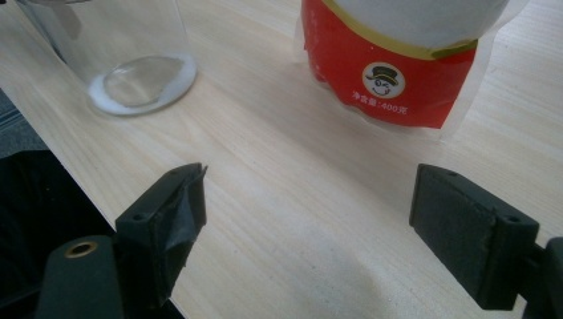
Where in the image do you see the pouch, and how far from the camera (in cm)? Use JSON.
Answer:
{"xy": [391, 73], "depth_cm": 14.3}

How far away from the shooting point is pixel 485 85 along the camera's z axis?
0.200 meters

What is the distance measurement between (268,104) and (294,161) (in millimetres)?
51

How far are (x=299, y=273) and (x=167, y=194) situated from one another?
0.079 m

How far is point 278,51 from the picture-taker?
234mm

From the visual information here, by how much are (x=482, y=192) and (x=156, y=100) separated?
0.194 metres

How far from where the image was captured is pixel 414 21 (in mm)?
120

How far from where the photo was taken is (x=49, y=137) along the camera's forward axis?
187mm

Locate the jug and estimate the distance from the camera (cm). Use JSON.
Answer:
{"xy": [138, 75], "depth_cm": 18.5}

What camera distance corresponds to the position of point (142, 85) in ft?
0.634

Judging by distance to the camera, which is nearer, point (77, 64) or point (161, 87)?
point (77, 64)

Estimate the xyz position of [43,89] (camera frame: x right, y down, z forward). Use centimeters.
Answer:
(-18.1, -5.3, 21.8)

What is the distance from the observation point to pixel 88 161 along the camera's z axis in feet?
0.569

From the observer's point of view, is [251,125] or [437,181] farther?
[251,125]

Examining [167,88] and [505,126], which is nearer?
[505,126]

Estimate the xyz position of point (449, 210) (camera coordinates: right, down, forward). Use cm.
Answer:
(4.7, 1.4, 8.0)

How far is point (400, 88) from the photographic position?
147mm

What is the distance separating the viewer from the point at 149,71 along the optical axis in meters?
0.186

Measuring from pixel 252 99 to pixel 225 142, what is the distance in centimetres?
4.2
